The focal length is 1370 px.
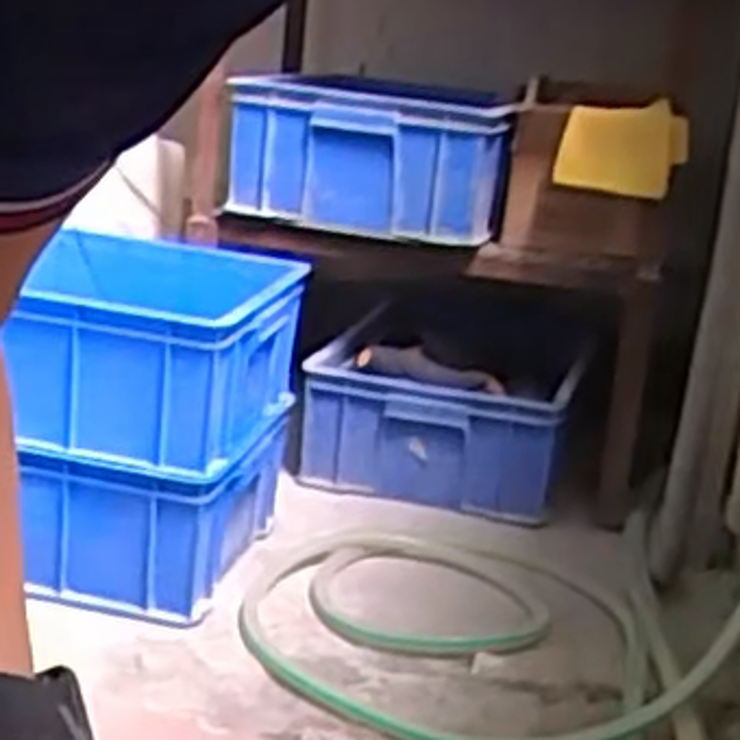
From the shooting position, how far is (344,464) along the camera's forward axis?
196.3 cm

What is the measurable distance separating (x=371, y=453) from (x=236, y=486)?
16.53 inches

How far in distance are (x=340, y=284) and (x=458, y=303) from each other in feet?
0.970

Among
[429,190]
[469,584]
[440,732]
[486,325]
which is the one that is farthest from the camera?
[486,325]

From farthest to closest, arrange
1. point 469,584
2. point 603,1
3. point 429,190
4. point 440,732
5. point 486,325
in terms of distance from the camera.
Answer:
1. point 486,325
2. point 603,1
3. point 429,190
4. point 469,584
5. point 440,732

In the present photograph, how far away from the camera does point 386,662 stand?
1.461 metres

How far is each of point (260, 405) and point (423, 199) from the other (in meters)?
0.399

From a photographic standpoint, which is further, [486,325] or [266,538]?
[486,325]

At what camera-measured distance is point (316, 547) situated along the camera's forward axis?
1.771 metres

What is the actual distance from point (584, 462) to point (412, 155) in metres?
0.512

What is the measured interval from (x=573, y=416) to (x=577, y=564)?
0.307 m

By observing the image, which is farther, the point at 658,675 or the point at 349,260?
the point at 349,260

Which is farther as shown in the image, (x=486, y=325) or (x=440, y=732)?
(x=486, y=325)

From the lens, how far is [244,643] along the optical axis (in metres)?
1.478

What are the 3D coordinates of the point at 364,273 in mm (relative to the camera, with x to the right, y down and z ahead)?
(-10, -174, 2492)

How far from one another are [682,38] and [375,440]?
2.379 ft

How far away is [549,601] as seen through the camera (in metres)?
1.666

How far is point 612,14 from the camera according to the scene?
2.076m

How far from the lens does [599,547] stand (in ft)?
6.005

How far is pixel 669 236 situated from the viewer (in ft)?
6.253

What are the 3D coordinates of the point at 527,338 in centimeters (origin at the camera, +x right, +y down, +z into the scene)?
(25.7, -5.1, 224.9)

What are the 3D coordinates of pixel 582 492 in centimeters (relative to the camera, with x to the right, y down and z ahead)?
(30.8, 17.9, 199.1)

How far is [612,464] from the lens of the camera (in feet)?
6.421
